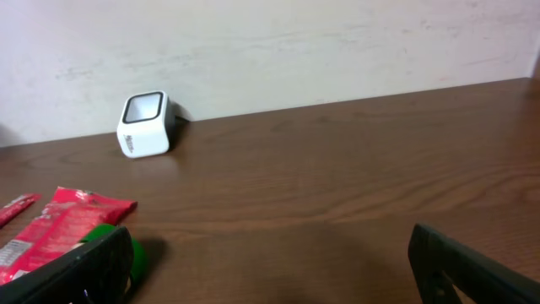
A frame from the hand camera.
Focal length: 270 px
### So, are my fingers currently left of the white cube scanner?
No

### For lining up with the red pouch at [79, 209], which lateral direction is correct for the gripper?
left

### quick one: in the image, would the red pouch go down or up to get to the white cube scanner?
up

